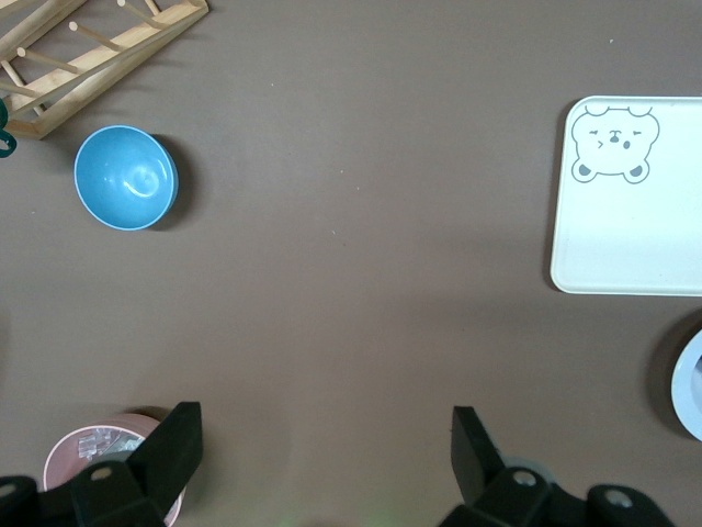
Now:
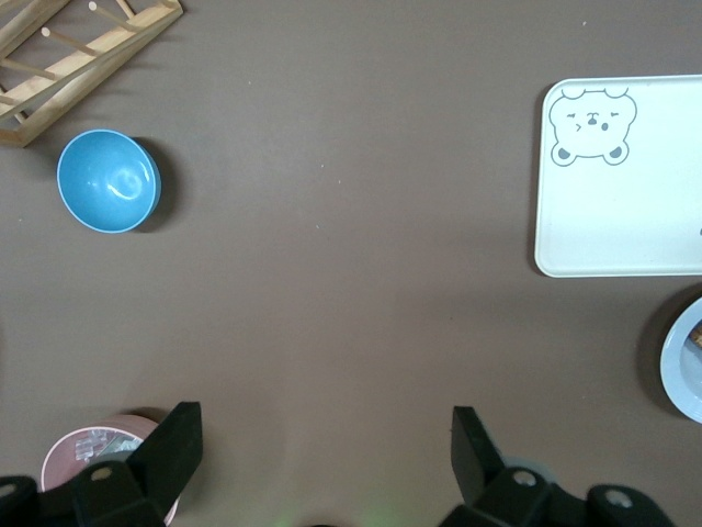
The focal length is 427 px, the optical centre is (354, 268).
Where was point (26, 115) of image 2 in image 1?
[45, 108]
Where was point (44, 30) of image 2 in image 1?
[71, 23]
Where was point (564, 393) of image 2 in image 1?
[572, 409]
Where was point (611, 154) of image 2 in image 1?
[631, 172]
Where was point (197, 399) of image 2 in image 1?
[199, 399]
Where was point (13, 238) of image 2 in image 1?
[25, 231]
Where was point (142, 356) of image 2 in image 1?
[149, 354]
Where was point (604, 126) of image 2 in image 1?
[626, 144]
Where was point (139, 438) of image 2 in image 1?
[143, 438]
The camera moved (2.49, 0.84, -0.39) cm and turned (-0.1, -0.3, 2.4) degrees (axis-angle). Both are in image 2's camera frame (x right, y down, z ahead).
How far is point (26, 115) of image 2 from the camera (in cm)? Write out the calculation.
Same point in image 1: (45, 108)
Lens distortion: small
Corrected for the turn = (45, 108) rotated by (0.1, 0.3, -2.4) degrees = (42, 121)
Parallax in x = 42 − 26 = 16 px
Pixels from centre = 42 − 354 = -312 px
Depth = (focal length × move right − pixels from centre × move ahead) / parallax = (427 × 2.49 − (-312) × (-0.39)) / 16 = (1063.23 − 121.68) / 16 = 941.55 / 16 = 58.8 cm
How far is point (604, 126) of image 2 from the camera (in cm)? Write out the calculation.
Same point in image 1: (626, 144)
Lens distortion: small
Corrected for the turn = (626, 144) rotated by (0.1, 0.3, -2.4) degrees = (624, 131)
Parallax in x = 624 − 604 = 20 px
Pixels from centre = 624 − 354 = 270 px
Depth = (focal length × move right − pixels from centre × move ahead) / parallax = (427 × 2.49 − 270 × (-0.39)) / 20 = (1063.23 − (-105.3)) / 20 = 1168.53 / 20 = 58.4 cm
